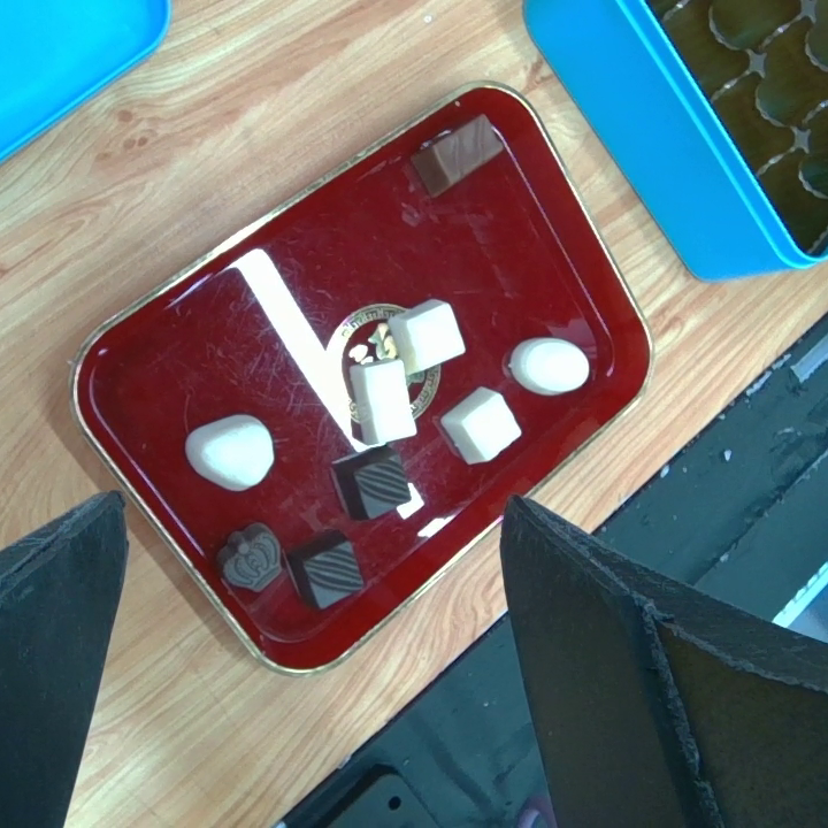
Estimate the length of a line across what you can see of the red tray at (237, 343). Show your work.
True span: about 23.8 cm
Opposite edges: (162, 535), (592, 227)
Span in pixels = sqrt((592 - 162)^2 + (535 - 227)^2) = 529 px
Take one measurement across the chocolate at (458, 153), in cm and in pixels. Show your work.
True span: about 3.9 cm
Opposite edges: (421, 179), (494, 130)
Span in pixels = sqrt((494 - 421)^2 + (179 - 130)^2) = 88 px
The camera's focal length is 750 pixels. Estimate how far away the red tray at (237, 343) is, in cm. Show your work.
Distance from the camera = focal length * true span / span in pixels = 750 * 23.8 / 529 = 33.7 cm
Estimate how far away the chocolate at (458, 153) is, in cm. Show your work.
Distance from the camera = focal length * true span / span in pixels = 750 * 3.9 / 88 = 33.2 cm
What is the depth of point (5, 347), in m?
0.281
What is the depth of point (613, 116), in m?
0.351
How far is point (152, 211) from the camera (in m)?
0.297
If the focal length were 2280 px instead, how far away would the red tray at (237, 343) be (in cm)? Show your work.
Distance from the camera = focal length * true span / span in pixels = 2280 * 23.8 / 529 = 102.6 cm
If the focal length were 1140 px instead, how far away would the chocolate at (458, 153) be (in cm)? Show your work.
Distance from the camera = focal length * true span / span in pixels = 1140 * 3.9 / 88 = 50.5 cm
